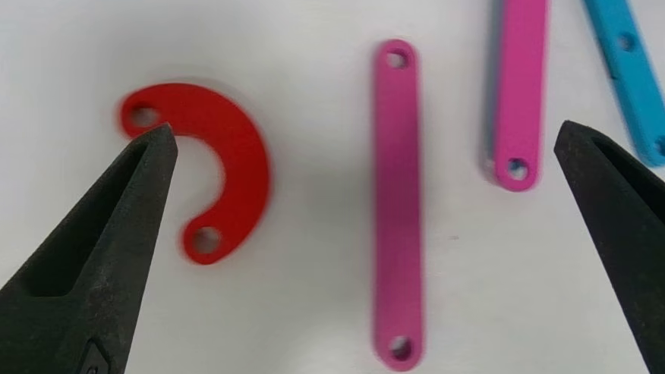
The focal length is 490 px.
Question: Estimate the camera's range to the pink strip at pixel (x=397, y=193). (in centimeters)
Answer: Roughly 19.0 cm

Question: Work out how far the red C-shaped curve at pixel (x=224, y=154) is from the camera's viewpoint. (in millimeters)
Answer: Roughly 182 mm

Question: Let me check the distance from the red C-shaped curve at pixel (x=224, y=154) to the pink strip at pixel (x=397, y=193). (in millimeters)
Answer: Roughly 67 mm

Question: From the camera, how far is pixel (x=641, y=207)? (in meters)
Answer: Roughly 0.089 m

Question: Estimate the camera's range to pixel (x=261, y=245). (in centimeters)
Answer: Roughly 18.4 cm

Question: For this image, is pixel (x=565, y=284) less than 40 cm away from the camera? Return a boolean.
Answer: True

